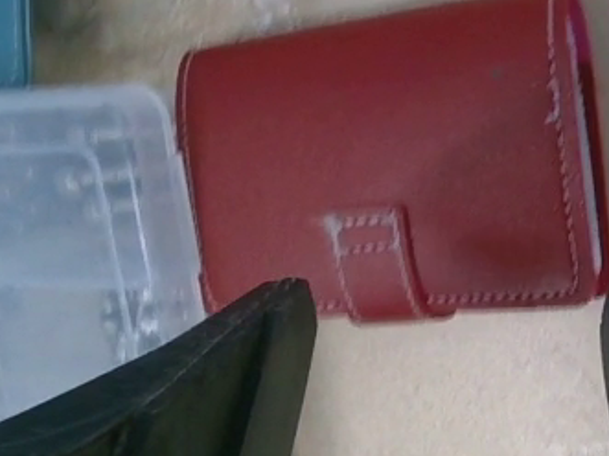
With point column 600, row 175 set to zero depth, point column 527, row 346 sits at 3.1 cm.
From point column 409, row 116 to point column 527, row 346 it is 7.7 cm.
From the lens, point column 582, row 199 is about 16.2 cm away.
